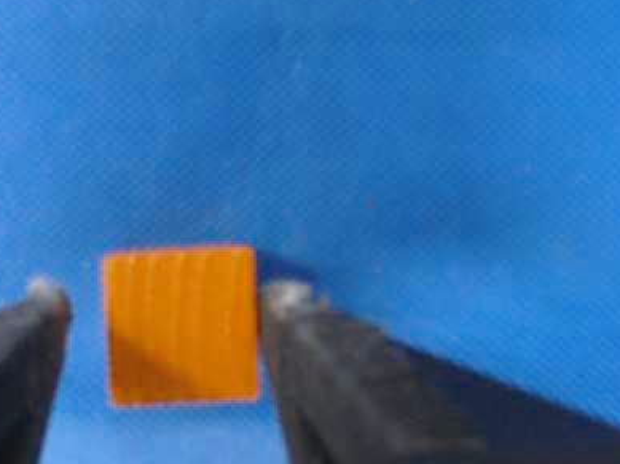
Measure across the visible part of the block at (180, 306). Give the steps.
Real size ~ 2.5 cm
Opposite edges: (178, 249), (185, 402)
Apparent size = sqrt((185 - 178)**2 + (402 - 249)**2) = 153 px
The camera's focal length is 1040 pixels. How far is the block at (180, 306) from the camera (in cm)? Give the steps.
Depth = focal length * real size / apparent size = 1040 * 2.5 / 153 = 17.0 cm
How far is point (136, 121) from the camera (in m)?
0.188
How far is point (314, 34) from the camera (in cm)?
18.7
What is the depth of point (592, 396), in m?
0.192
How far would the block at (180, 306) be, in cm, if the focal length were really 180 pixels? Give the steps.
Depth = focal length * real size / apparent size = 180 * 2.5 / 153 = 2.9 cm
